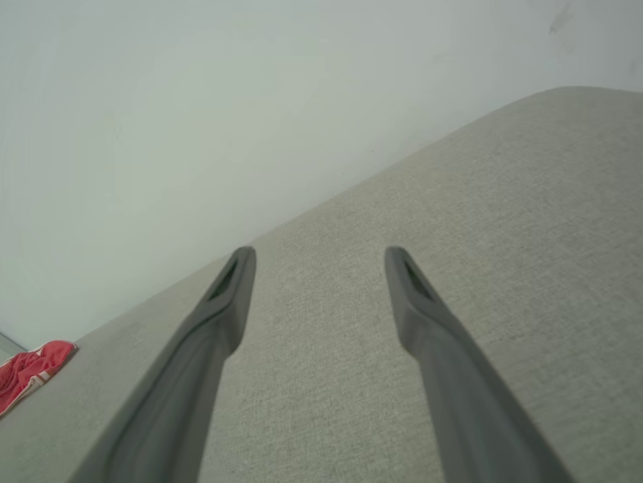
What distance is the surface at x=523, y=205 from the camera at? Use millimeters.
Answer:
About 264 mm.
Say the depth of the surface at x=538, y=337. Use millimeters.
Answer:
It's roughly 187 mm from the lens.
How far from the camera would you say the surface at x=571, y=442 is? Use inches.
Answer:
It's 5.9 in away.
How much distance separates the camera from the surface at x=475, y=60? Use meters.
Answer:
The surface at x=475, y=60 sits about 0.545 m away.
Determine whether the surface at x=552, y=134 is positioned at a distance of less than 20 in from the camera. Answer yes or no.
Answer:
Yes.
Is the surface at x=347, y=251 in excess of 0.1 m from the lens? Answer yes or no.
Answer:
Yes.
